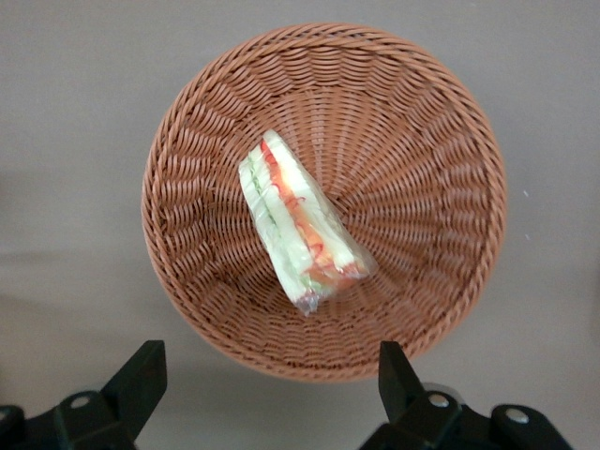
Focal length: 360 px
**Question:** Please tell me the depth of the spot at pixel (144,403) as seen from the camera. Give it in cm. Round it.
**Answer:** 13

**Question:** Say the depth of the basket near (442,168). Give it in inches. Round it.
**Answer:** 13

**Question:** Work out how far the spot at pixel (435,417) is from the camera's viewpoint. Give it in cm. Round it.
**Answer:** 10

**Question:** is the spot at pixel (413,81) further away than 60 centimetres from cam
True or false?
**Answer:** False

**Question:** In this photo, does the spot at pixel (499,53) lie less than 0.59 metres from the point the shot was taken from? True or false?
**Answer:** True

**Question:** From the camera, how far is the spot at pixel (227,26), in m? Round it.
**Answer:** 0.31

